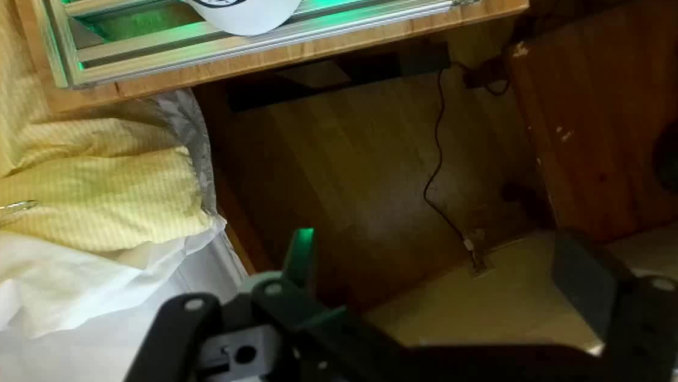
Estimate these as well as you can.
Along the camera's viewing axis, pixel [582, 278] is 138 millimetres out.
Pixel [582, 278] lies at a distance from pixel [162, 319] of about 122 millimetres.
Out of pixel [238, 301] and pixel [571, 368], the one further from the camera is pixel [238, 301].
